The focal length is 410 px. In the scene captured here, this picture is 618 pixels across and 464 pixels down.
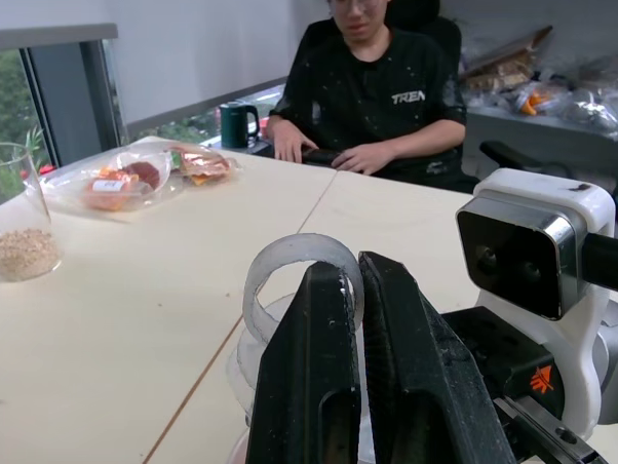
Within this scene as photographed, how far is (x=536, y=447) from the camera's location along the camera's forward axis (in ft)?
0.414

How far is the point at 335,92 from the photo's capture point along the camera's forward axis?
101.4cm

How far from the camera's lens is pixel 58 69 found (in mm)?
886

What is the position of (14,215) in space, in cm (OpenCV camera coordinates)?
(-28.0, -1.6, 38.3)

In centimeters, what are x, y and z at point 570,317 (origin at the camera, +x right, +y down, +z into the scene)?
(9.8, 3.2, 15.0)

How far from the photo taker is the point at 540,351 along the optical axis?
149 millimetres

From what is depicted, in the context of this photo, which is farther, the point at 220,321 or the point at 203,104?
the point at 203,104

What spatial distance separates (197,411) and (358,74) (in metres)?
0.892

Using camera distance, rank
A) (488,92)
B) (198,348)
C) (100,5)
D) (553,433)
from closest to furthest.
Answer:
(553,433), (198,348), (100,5), (488,92)

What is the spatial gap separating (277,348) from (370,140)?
3.297ft

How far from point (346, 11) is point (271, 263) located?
37.46 inches

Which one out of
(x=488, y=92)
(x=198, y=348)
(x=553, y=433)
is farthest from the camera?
(x=488, y=92)

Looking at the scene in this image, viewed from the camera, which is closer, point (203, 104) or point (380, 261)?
point (380, 261)

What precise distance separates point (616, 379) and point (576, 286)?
3.26 inches

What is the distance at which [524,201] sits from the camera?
141mm

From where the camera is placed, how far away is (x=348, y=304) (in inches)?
2.98

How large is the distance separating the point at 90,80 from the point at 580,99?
4.793ft

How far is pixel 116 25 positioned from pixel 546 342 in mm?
1015

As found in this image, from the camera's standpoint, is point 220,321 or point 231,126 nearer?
point 220,321

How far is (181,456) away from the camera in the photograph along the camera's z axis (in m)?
0.264

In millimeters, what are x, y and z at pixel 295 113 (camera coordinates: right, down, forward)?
(-36, -310, 1065)

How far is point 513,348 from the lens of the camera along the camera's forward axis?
0.150m

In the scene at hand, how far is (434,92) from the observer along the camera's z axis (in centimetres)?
99.9
